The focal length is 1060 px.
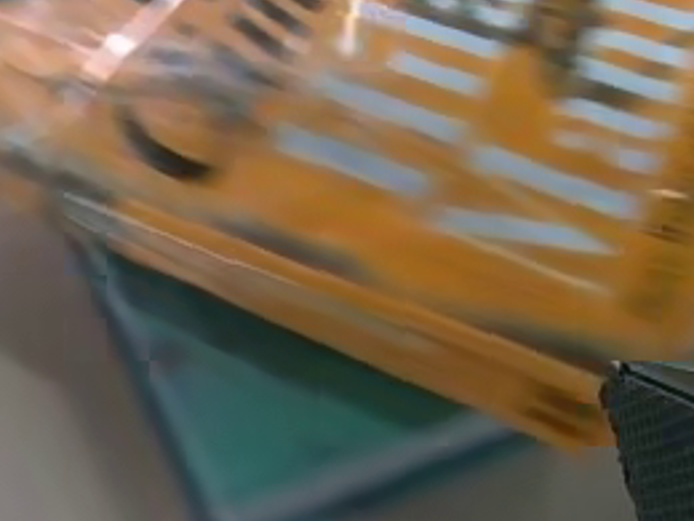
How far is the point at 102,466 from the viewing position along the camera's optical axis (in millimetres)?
214

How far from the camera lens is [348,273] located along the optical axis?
0.19 meters

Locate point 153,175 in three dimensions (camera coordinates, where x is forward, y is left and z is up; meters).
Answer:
(0.197, 0.037, 0.016)

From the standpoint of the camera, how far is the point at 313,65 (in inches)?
8.58

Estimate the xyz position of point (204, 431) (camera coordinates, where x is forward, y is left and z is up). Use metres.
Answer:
(0.202, 0.028, -0.033)

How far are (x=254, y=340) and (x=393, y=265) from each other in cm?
3.9

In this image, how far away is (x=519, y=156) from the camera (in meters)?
0.21

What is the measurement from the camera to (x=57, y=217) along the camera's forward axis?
20.3 cm

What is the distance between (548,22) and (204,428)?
0.11 meters

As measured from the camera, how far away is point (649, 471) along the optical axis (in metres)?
0.10

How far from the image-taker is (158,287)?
220mm

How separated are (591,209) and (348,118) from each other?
48 millimetres

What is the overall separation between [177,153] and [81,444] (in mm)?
66

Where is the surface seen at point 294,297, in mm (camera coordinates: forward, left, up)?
(191, 10, -7)

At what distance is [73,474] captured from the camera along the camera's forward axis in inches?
8.32

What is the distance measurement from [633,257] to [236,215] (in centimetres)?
7.0

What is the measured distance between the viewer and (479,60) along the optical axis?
22.3cm

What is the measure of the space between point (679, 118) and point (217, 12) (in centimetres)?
9.4
